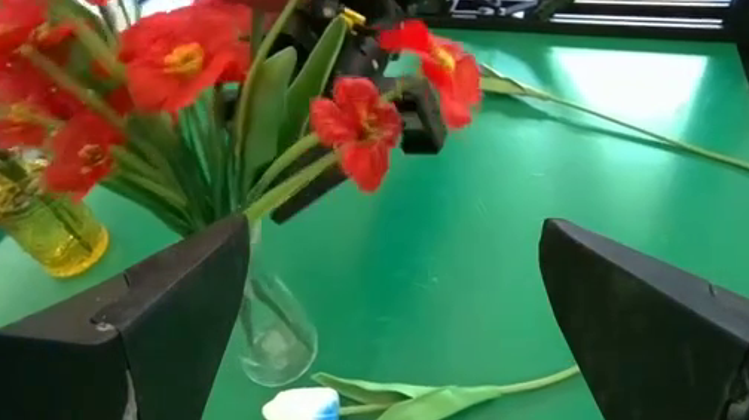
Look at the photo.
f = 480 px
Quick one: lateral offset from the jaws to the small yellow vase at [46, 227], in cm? Maybe 27 cm to the left.
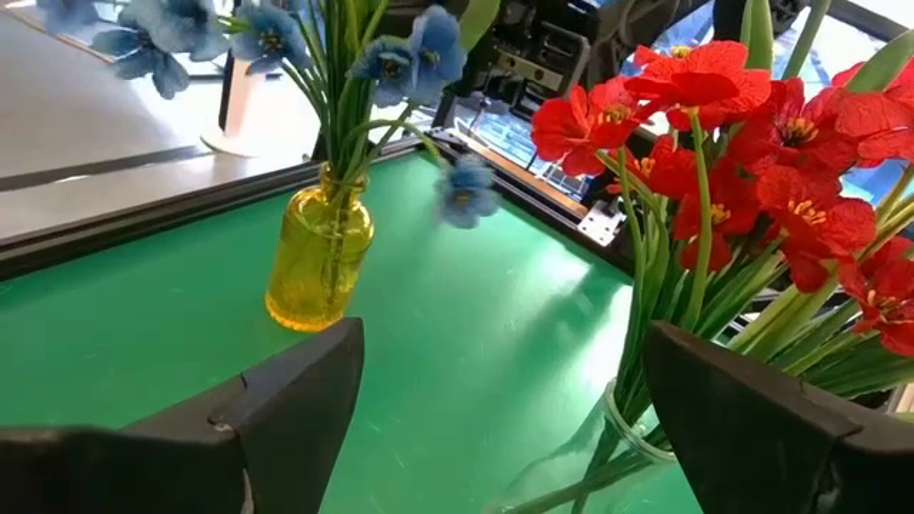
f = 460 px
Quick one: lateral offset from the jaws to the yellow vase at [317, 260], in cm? Maybe 11 cm to the left.
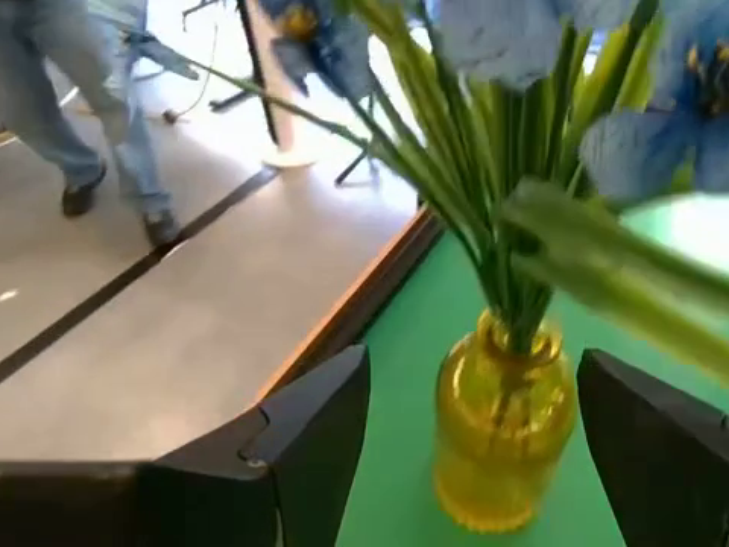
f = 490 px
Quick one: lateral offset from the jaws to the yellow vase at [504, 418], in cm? Maybe 2 cm to the right.
